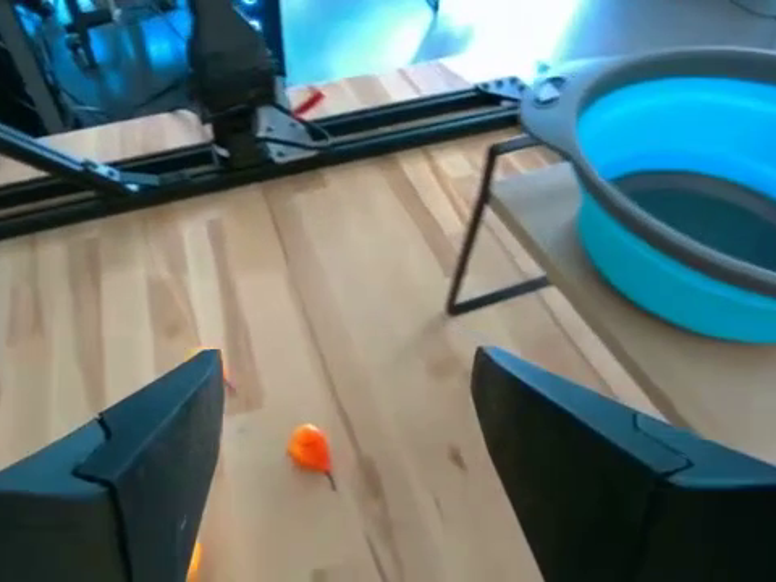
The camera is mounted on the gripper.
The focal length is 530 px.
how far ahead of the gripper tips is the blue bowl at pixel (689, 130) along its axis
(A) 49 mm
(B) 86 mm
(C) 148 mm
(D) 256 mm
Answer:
D
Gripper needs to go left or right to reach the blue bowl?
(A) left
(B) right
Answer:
B
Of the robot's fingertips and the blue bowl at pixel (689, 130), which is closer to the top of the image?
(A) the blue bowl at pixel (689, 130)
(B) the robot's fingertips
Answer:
A
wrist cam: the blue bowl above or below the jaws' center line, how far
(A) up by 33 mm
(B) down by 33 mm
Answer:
A
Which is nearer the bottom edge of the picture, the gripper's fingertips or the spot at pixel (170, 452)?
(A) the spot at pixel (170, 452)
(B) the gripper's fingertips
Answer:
A
